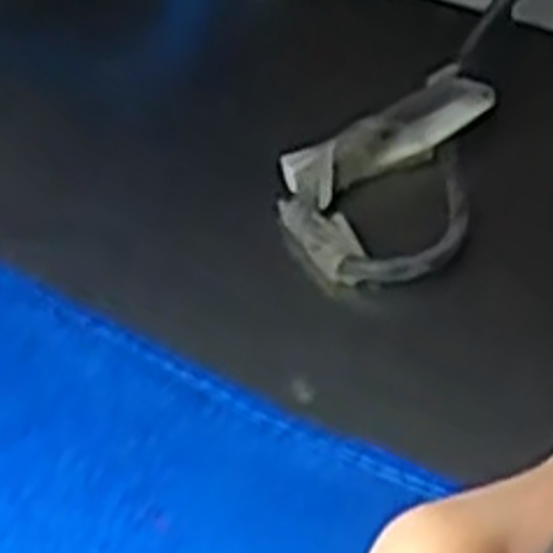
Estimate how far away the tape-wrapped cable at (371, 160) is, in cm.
37.1
